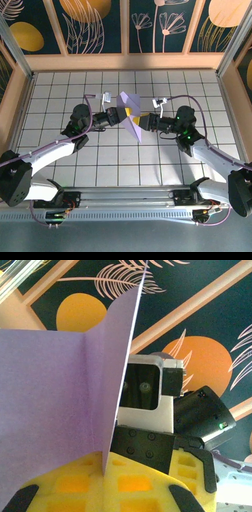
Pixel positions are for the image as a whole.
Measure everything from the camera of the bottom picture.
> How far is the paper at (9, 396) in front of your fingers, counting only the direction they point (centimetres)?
5.6 centimetres
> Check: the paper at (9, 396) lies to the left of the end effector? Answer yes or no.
yes
